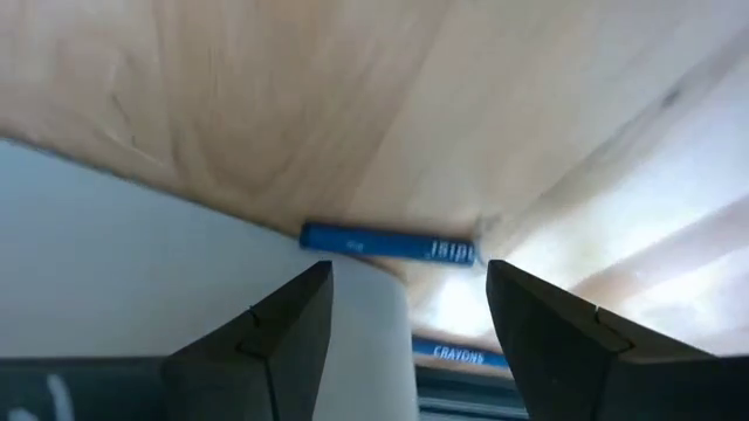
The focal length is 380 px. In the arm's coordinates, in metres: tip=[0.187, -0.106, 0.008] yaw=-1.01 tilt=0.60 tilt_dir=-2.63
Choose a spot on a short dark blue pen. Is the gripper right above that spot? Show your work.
Short dark blue pen: pixel (389, 244)
Spot straight below the gripper: (411, 253)
Offset right in the picture ≈ -0.006 m
Offset up in the picture ≈ 0.003 m
Picture right, in the arm's axes = (cos(yaw), sin(yaw)) = (cos(-1.01), sin(-1.01)) = (0.532, -0.847)
Picture up, in the arm's axes = (-sin(yaw), cos(yaw)) = (0.847, 0.532)
Move = offset right * picture right + offset up * picture up = -0.006 * (0.532, -0.847) + 0.003 * (0.847, 0.532) = (-0.001, 0.007) m
New position = tip + move = (0.187, -0.106) + (-0.001, 0.007) = (0.186, -0.099) m
Distance to move = sqrt((-0.001)^2 + 0.007^2) = 0.007 m
Lined up (within 0.02 m)? 0.007 < 0.02, so yes
